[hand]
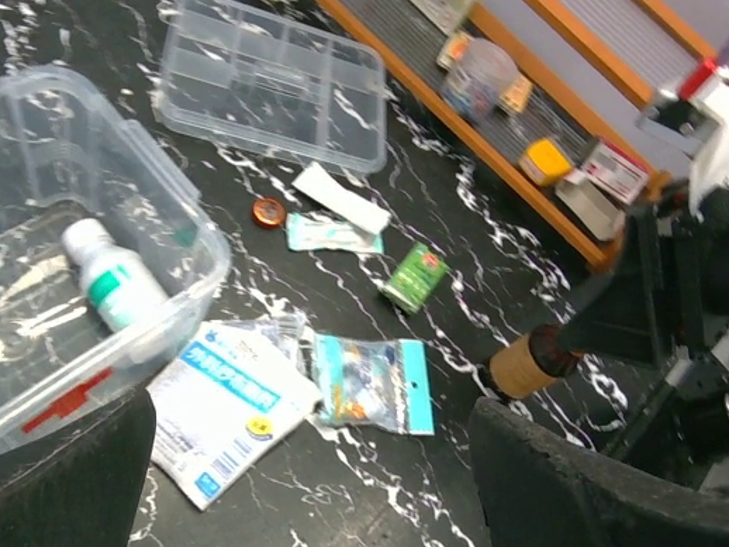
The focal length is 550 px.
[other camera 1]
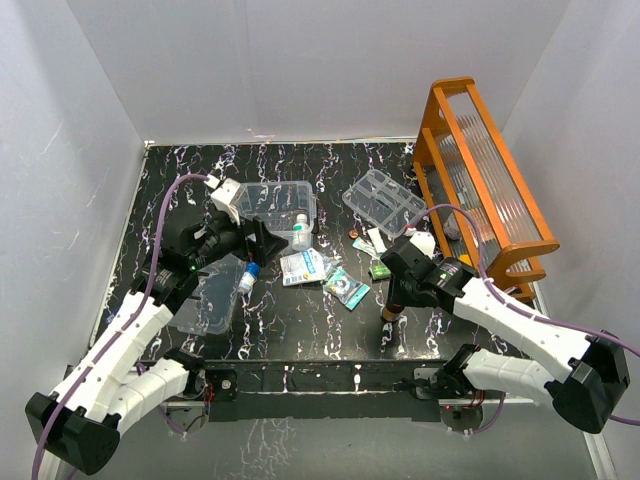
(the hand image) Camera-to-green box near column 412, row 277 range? Approximately 46.7 centimetres.
